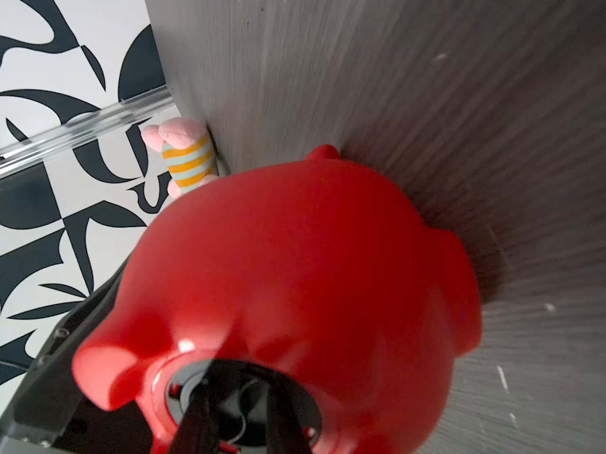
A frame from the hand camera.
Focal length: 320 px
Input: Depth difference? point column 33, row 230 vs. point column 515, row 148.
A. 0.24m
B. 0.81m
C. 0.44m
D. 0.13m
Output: C.
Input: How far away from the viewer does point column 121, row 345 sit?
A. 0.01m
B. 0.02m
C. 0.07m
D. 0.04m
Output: C.
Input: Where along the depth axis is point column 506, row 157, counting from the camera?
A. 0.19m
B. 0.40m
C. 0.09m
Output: C.
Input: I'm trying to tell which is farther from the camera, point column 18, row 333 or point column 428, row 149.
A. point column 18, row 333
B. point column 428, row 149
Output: A.
